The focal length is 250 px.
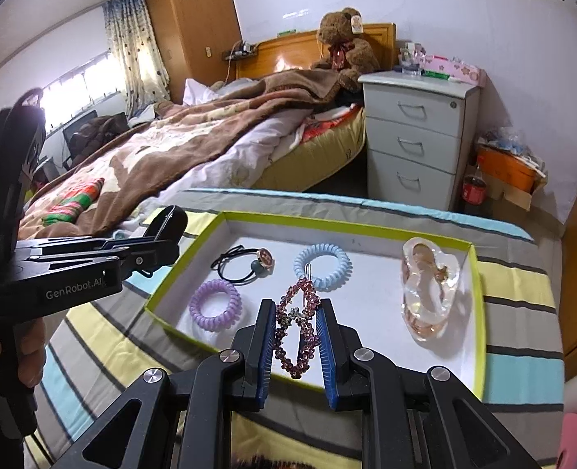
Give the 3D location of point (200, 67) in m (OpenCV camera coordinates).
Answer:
(-0.741, -1.405, 1.695)

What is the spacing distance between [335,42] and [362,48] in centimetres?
13.9

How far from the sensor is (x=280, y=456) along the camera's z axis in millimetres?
124

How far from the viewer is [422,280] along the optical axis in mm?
175

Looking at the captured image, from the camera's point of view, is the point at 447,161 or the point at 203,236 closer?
the point at 203,236

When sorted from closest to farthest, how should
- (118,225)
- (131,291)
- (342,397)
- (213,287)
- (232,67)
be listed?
1. (342,397)
2. (213,287)
3. (131,291)
4. (118,225)
5. (232,67)

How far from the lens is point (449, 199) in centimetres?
81.2

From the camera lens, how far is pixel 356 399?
6.0 centimetres

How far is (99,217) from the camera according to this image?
21.97 inches

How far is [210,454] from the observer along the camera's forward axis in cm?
3.6

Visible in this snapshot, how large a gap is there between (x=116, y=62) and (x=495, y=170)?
316.8 centimetres

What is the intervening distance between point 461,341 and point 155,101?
2955 millimetres

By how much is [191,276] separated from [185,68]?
2173 mm

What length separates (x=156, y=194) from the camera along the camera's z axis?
23.26 inches

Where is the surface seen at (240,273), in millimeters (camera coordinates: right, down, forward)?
(-50, 40, 259)

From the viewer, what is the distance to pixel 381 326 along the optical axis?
18.8 centimetres

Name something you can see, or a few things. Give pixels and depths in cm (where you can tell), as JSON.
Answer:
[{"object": "pink beaded hair clip", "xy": [297, 329]}, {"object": "lime-rimmed white tray", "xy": [476, 296], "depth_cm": 15.8}, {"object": "bead", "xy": [257, 268], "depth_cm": 24.9}, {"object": "purple coil hair tie", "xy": [215, 305]}, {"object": "blue coil hair tie", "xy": [328, 264]}]
